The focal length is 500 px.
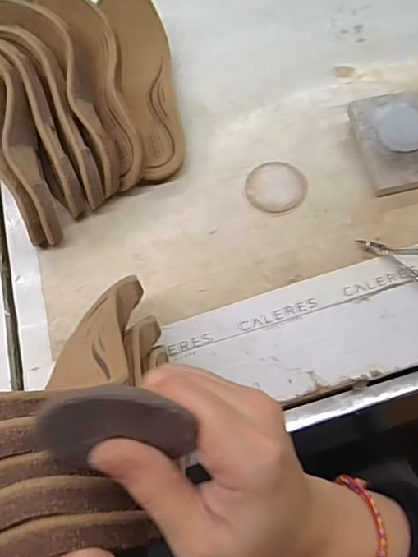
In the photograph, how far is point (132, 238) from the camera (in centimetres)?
48.3

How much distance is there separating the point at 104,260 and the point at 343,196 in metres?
0.235

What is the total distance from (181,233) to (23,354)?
0.578 feet

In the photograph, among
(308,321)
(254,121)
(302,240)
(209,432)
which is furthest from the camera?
(254,121)

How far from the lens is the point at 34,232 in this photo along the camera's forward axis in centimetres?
45.5

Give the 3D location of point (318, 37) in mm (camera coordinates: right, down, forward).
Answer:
(131, -274, 589)

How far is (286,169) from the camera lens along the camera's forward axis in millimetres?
496

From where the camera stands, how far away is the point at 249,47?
0.585 meters

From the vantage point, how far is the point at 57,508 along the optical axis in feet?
0.592

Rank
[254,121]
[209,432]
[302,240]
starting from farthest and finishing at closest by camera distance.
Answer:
[254,121], [302,240], [209,432]

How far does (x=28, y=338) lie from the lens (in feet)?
1.471

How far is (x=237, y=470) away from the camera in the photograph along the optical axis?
17.4cm

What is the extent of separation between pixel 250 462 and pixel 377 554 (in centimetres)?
9.8

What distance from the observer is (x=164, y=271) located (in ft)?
1.507

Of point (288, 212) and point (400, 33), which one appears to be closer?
point (288, 212)

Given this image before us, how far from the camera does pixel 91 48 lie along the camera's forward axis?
525 mm

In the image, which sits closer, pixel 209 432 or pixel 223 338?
pixel 209 432

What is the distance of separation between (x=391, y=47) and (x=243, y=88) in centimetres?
18.2

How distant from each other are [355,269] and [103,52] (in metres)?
0.330

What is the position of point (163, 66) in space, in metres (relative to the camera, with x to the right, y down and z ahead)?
(-0.044, -0.225, 0.564)

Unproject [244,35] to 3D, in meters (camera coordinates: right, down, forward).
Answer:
(0.045, -0.273, 0.591)

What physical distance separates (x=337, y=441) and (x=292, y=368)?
0.870 feet

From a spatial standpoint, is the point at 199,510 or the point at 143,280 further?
the point at 143,280
